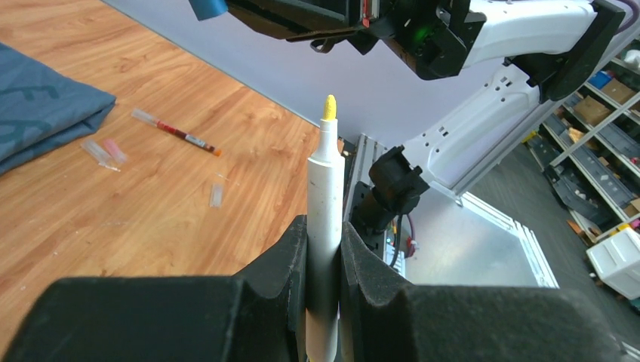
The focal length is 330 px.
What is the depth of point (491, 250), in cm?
75.9
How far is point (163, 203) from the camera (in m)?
0.42
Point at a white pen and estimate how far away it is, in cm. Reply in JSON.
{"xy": [324, 188], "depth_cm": 10.5}
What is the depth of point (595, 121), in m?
4.27
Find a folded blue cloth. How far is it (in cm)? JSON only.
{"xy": [38, 105], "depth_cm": 37.3}
